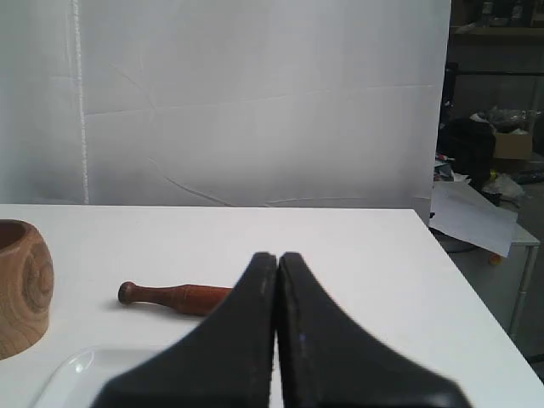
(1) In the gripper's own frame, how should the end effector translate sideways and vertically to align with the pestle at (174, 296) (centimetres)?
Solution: 10.3 cm to the left, 19.7 cm down.
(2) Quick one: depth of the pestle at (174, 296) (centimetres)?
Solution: 45.6 cm.
